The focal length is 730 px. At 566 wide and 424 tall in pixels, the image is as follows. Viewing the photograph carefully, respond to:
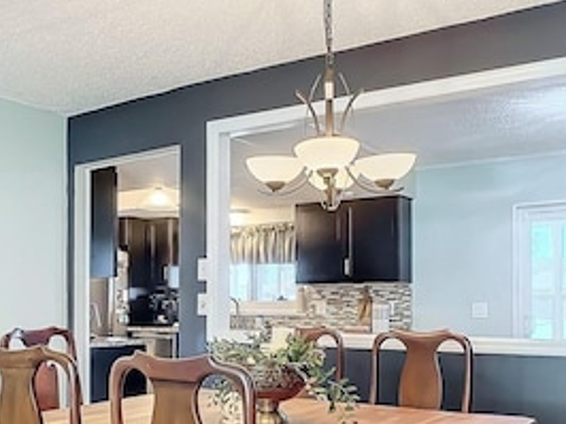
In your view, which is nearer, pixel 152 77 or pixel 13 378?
pixel 13 378

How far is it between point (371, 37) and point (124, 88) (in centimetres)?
159

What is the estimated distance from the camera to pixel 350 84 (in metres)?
3.97

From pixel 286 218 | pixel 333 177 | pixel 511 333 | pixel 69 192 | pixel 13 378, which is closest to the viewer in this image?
pixel 13 378

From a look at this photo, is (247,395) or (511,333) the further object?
(511,333)

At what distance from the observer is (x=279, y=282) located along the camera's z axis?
26.2ft

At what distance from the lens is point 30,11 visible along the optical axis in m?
3.33

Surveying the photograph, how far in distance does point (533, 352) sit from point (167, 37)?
90.4 inches

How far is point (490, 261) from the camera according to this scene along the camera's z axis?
6.47 meters

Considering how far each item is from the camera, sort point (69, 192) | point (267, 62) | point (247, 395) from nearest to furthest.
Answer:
point (247, 395) < point (267, 62) < point (69, 192)

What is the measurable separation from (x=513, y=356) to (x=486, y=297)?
3189 millimetres

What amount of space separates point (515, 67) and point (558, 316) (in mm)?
3352

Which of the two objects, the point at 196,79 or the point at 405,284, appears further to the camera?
the point at 405,284

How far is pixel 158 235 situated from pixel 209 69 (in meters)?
4.33

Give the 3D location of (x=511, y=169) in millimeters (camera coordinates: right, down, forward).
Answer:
(1901, -323, 6406)

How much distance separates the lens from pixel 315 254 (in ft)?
22.0

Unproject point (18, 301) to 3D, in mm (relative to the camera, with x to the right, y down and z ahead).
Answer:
(-1725, 582, 4571)

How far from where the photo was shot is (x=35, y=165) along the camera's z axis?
482cm

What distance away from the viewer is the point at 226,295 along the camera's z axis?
4.33 meters

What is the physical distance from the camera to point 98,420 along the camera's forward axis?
2.38 meters

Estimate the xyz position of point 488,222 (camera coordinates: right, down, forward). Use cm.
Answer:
(175, 12, 648)

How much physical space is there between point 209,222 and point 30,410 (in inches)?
106

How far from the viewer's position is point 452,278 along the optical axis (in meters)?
6.56
